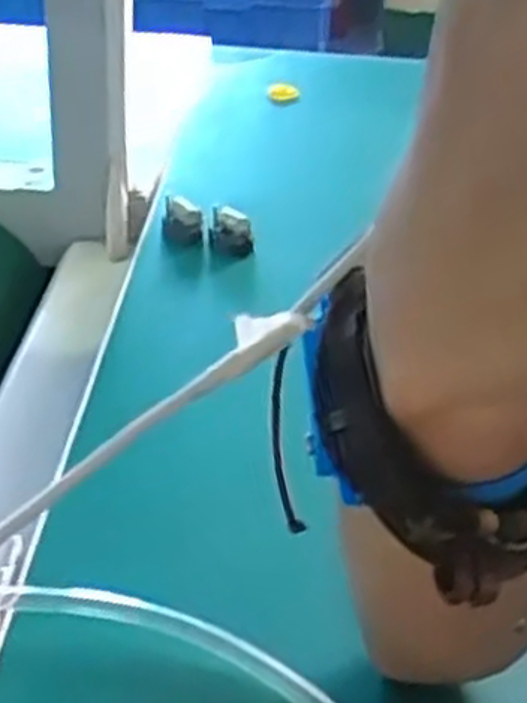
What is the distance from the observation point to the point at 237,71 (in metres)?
0.87

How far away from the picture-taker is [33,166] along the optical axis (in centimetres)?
70.2

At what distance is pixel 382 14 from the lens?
2.65m

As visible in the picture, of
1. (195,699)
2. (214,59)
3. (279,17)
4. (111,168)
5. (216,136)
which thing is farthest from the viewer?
(279,17)

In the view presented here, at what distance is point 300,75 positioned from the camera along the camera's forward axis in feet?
2.85

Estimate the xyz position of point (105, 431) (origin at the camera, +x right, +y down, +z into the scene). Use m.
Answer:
(-0.078, 0.039, 0.518)

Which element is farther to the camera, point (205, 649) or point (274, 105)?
point (274, 105)

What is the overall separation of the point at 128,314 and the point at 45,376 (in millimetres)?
58

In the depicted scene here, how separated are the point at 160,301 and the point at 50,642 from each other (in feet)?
0.76

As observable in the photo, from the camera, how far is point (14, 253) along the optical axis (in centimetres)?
70.1

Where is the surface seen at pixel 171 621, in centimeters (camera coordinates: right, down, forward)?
(-3.4, 9.9, 40.1)

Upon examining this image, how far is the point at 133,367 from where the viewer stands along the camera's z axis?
1.793 ft

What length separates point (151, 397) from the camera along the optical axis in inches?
21.43

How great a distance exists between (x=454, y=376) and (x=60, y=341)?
0.45m

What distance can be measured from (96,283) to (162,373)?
0.396 feet

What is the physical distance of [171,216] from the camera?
63.8 centimetres

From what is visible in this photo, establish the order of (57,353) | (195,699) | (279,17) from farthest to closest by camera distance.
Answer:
1. (279,17)
2. (57,353)
3. (195,699)

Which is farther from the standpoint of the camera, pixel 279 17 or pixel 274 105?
pixel 279 17

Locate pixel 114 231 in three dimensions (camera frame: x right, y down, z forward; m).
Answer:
(-0.096, -0.077, 0.663)

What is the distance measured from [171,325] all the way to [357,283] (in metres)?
0.37

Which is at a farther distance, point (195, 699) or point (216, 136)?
point (216, 136)

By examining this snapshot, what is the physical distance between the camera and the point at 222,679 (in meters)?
0.39

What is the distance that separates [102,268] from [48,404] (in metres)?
0.13
